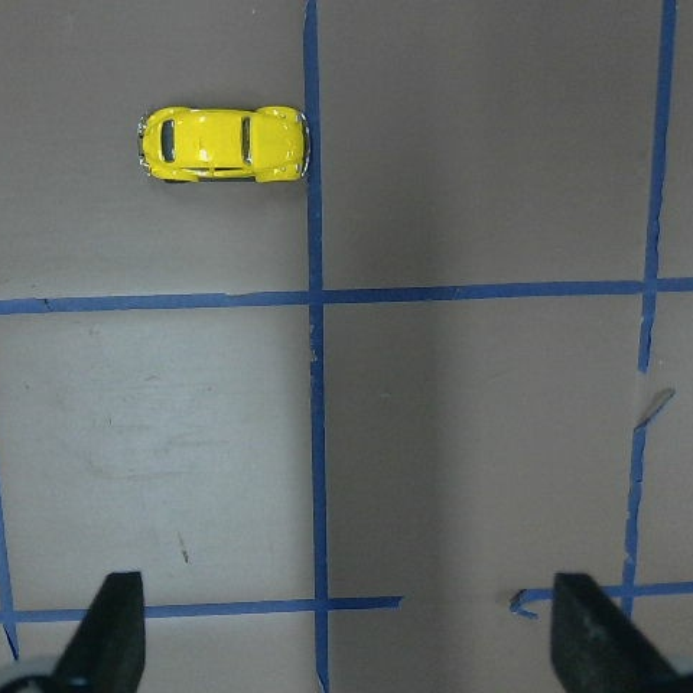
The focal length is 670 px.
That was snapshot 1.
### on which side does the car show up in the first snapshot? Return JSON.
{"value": "left"}

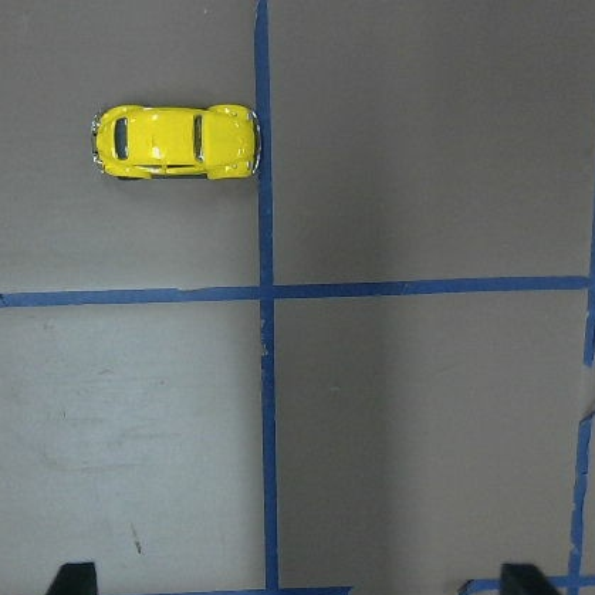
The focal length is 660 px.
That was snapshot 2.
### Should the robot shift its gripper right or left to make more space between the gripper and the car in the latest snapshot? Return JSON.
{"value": "right"}

